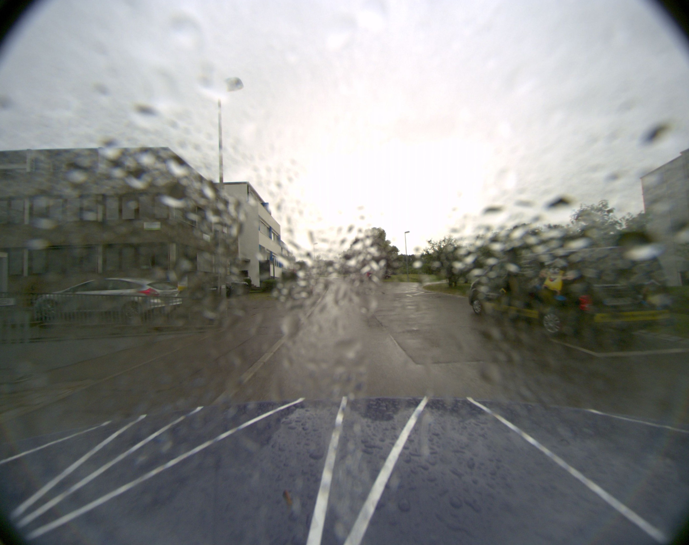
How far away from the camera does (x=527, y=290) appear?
5.84 metres

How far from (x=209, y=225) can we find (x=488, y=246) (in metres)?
20.3

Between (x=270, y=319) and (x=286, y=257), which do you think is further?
(x=286, y=257)

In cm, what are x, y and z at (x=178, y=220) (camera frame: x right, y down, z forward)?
(-1105, -358, 1596)

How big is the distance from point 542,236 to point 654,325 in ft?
22.1

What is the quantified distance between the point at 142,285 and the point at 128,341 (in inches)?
101

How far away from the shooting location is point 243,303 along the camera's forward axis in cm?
1433

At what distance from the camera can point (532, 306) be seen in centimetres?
583

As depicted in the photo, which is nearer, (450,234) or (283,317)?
(283,317)

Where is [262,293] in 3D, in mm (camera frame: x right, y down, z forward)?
(-7337, 1563, 21310)

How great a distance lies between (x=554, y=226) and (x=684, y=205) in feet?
49.8

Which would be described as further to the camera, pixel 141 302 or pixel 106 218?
pixel 106 218

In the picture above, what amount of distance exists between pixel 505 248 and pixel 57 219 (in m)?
27.7

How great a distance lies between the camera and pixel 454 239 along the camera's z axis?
1691cm

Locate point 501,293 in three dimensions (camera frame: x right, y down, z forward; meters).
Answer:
(4.29, 0.51, 6.65)

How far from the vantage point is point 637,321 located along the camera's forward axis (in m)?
4.38

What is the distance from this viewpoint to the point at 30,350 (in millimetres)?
6697

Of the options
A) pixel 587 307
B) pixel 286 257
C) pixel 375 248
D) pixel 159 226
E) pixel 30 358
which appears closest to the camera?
pixel 587 307

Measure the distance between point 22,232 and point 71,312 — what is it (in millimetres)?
13280

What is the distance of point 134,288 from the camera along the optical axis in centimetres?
844

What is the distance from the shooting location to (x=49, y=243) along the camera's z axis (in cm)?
1499

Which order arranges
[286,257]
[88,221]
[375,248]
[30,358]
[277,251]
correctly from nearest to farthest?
[30,358]
[88,221]
[277,251]
[375,248]
[286,257]

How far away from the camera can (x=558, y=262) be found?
16.5 ft
